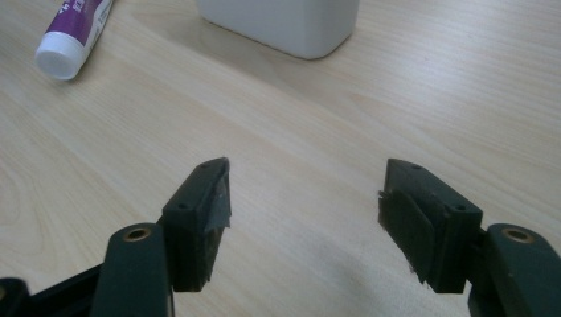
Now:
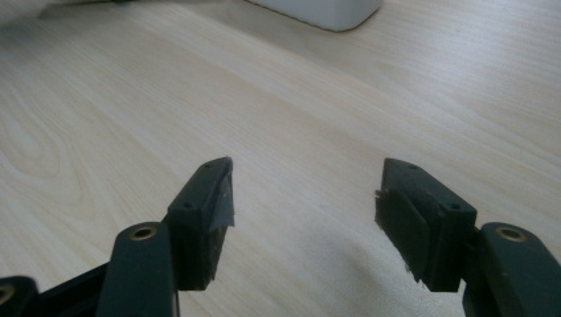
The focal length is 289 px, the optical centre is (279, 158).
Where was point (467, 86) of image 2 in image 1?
[436, 117]
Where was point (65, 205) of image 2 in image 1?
[24, 255]
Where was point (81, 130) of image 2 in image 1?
[44, 169]
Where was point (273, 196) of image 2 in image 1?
[242, 239]
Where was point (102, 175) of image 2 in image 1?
[66, 219]
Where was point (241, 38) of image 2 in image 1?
[213, 67]
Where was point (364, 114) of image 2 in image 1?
[335, 148]
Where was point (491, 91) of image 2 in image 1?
[458, 122]
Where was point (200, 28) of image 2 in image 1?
[171, 55]
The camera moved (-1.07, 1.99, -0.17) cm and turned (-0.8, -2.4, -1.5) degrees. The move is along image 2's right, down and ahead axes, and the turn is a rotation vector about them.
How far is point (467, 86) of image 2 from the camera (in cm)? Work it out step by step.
Match in image 1: (436, 117)
Lens distortion: small
With the camera's turn undone = (436, 117) rotated by (0.8, 2.4, 1.5) degrees = (454, 116)
Parallax in y = 116 − 86 = 30 px
Pixels from centre = 116 − 158 = -42 px
Depth = (focal length × move down − pixels from centre × move ahead) ÷ parallax = (289 × 1.99 − (-42) × (-0.17)) ÷ 30 = (575.11 − 7.14) ÷ 30 = 567.97 ÷ 30 = 18.9 cm
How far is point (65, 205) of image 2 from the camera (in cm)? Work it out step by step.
Match in image 1: (24, 255)
Lens distortion: small
With the camera's turn undone = (24, 255) rotated by (0.8, 2.4, 1.5) degrees = (44, 241)
Parallax in y = 241 − 205 = 36 px
Pixels from centre = 241 − 158 = 83 px
Depth = (focal length × move down − pixels from centre × move ahead) ÷ parallax = (289 × 1.99 − 83 × (-0.17)) ÷ 36 = (575.11 − (-14.11)) ÷ 36 = 589.22 ÷ 36 = 16.4 cm
